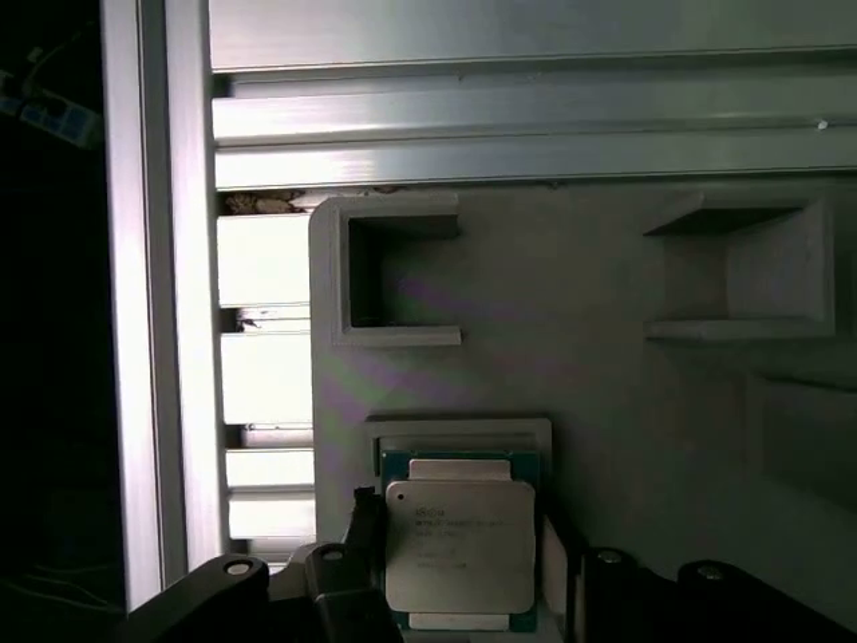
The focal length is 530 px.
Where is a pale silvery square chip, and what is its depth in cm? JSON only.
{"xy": [459, 536], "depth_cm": 14.8}
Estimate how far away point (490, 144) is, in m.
0.18
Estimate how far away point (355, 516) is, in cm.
13.7
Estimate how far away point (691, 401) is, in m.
0.17
